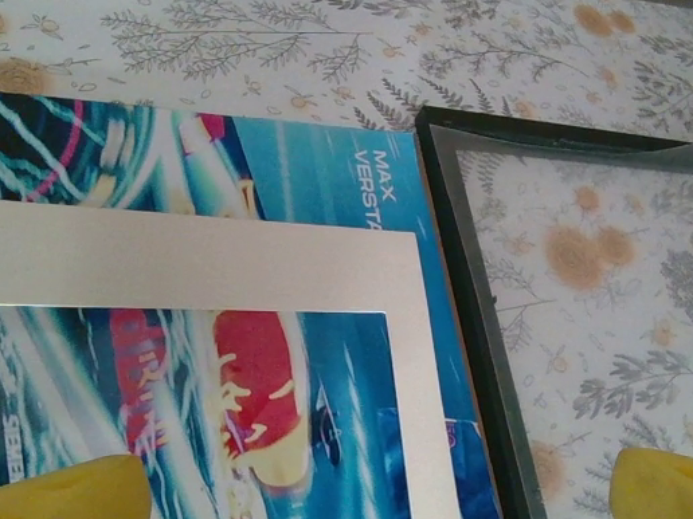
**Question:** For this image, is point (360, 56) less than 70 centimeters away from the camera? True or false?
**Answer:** true

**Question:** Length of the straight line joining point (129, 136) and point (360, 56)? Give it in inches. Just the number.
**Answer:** 6.4

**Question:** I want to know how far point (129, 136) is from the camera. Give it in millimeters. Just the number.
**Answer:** 275

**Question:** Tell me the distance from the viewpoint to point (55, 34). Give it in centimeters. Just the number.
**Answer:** 29.2

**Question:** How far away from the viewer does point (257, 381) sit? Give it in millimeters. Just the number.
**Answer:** 238

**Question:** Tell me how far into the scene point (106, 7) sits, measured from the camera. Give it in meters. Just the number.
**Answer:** 0.310

